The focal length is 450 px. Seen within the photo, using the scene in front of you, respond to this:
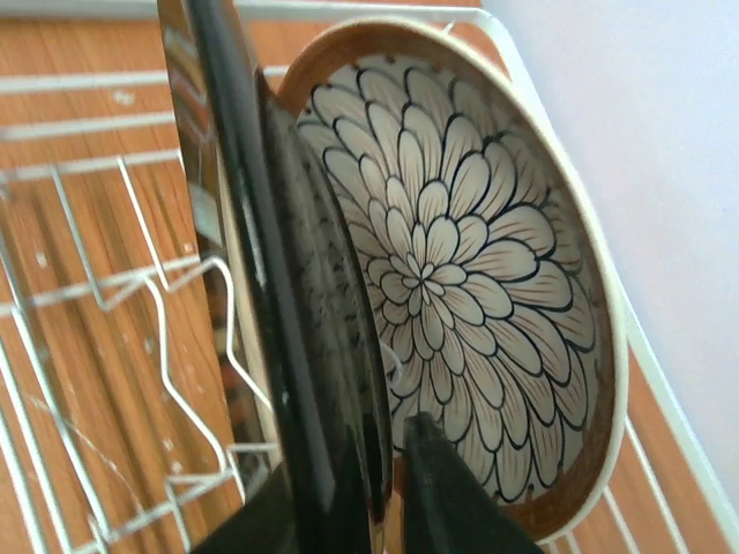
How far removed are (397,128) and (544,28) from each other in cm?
38.1

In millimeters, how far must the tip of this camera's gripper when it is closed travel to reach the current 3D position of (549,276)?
68

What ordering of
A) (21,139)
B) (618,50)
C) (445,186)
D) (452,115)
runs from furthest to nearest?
(618,50)
(21,139)
(445,186)
(452,115)

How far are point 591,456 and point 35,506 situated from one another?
9.05 inches

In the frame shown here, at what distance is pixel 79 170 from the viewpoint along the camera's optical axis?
24.6 cm

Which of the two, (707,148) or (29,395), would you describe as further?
(707,148)

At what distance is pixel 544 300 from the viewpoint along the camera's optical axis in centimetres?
13.3

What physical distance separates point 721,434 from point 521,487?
39.6 centimetres

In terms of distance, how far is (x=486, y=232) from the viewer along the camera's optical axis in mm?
154

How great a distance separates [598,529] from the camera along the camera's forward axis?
0.354m

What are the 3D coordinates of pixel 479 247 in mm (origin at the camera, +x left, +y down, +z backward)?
(-39, -10, -160)

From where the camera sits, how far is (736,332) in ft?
1.275

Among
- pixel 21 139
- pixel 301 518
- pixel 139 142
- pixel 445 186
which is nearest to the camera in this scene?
pixel 301 518

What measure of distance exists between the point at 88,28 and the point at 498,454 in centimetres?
32.4

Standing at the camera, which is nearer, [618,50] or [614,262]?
[618,50]

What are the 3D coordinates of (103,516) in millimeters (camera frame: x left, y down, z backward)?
(125, 113, -209)

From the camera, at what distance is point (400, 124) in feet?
0.549

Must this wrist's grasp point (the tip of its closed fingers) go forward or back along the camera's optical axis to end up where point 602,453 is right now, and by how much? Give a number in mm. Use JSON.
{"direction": "forward", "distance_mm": 21}

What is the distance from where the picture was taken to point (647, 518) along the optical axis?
0.384 metres

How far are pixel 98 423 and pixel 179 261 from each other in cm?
9.3

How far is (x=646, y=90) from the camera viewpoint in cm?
39.5

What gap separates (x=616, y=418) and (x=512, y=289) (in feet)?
0.168

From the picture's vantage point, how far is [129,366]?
0.232 m

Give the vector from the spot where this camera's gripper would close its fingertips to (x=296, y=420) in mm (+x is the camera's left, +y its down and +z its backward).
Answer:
(12, -11, 29)

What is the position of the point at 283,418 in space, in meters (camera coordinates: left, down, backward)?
(0.013, 0.021, -0.067)

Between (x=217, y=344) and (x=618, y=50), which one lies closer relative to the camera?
(x=217, y=344)

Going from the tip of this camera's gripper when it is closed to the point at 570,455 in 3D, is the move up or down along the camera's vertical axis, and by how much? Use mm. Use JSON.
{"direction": "down", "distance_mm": 20}
